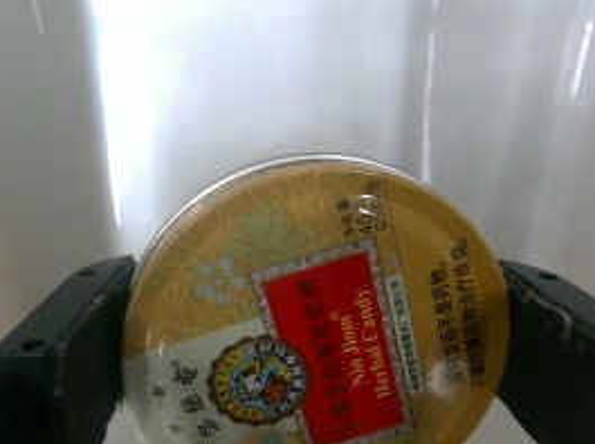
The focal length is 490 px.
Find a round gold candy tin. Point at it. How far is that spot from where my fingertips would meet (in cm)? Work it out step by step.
Where the fingertips would meet: at (298, 294), depth ≈ 11.2 cm
Round gold candy tin: at (317, 317), depth ≈ 8.2 cm
Ahead = object depth − fingertip depth = 8.2 − 11.2 = -3.0 cm
Right of the fingertips ≈ 0.1 cm
Down from the fingertips ≈ 0.2 cm
Total distance = √(ahead² + right² + down²) = √((-3.0)² + 0.1² + 0.2²) = 3.0 cm
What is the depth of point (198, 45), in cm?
12.0
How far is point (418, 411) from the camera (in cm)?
8.8
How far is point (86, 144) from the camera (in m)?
0.128
